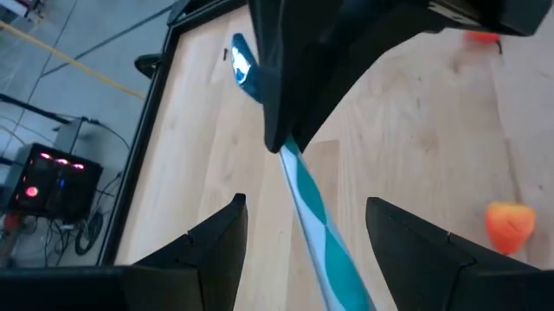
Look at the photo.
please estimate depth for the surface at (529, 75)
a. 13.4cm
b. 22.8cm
b

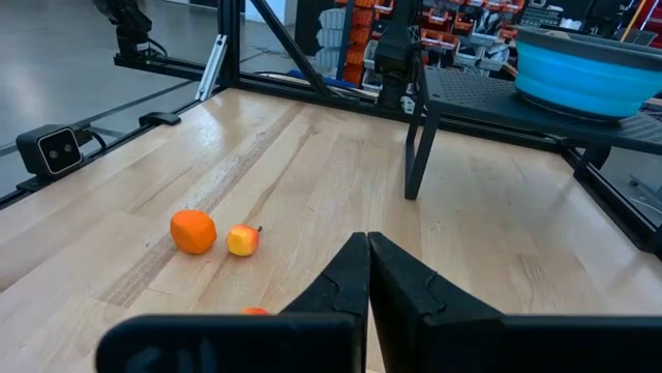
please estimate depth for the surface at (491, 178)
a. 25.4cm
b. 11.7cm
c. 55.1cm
c

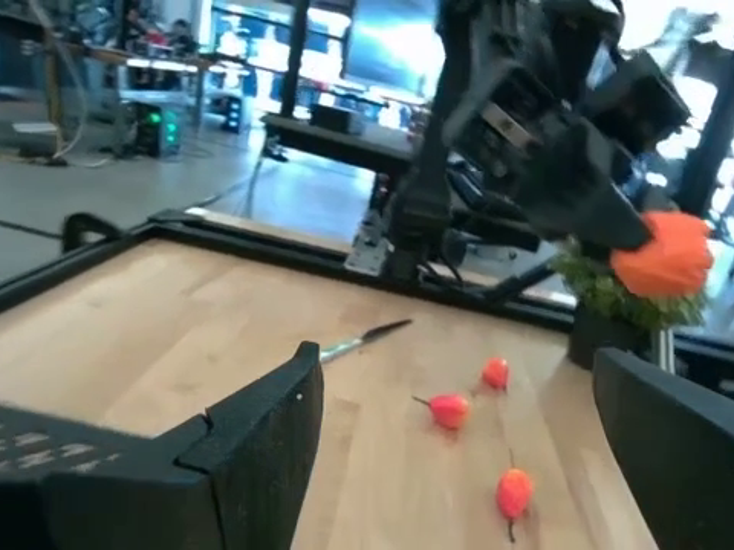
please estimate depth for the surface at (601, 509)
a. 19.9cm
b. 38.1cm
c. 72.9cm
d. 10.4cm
b

